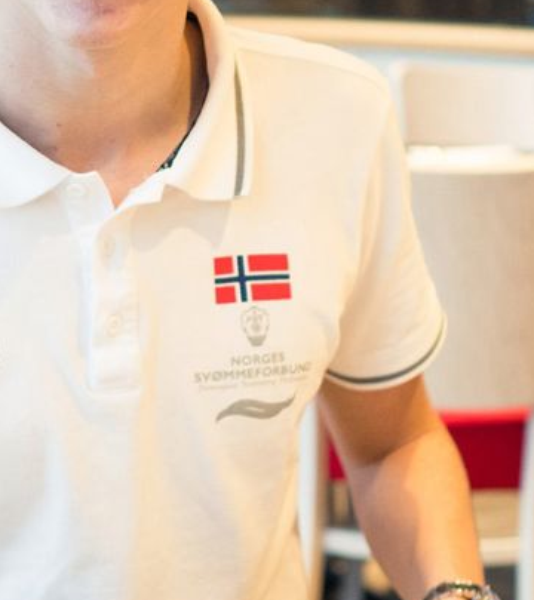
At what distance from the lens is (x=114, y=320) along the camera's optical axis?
1493mm

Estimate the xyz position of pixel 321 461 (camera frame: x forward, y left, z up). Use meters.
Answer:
(3.13, -0.09, -0.26)

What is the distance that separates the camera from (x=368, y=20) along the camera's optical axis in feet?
19.3

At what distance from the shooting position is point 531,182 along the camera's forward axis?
3.00 metres

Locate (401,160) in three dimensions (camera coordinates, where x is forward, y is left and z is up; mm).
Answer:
(1722, -117, 122)

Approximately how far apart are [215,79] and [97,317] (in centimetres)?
27

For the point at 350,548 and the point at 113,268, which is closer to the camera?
the point at 113,268

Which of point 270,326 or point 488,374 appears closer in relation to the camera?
point 270,326

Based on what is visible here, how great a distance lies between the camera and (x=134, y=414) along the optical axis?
151 cm

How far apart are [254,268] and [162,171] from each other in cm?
11

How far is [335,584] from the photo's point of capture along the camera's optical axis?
403cm

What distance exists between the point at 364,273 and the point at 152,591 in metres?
0.35

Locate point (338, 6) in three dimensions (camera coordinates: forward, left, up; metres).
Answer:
(5.86, -0.21, 0.87)

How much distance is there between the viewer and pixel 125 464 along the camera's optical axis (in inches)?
59.7

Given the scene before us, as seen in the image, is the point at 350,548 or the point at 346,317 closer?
the point at 346,317

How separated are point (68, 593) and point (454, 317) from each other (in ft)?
5.22

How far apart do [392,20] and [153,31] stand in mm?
4377

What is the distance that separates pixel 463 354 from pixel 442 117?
53.8 inches

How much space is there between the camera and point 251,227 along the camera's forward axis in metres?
1.59

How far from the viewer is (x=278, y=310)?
1586mm

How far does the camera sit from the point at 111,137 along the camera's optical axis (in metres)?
1.58
